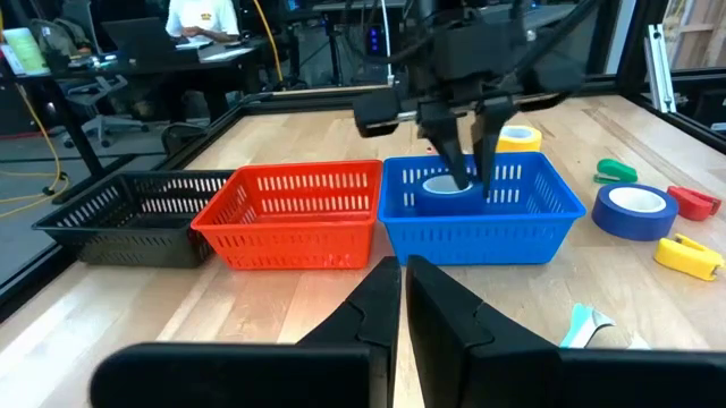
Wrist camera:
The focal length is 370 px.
[request] Cropping in from just one edge, from which edge, bottom or top, would the yellow tape roll near (x=520, y=137) survive longer than the blue tape roll near (x=636, y=210)?
[reply] Bottom.
[request] What sign is the yellow tape roll near (x=520, y=137)'s horizontal offset from centre if leftward counts as positive, positive or negative?
[reply] Negative.
[request] To centre the blue basket near (x=513, y=234) in the photo, should the camera be panned right or left?
[reply] Right.
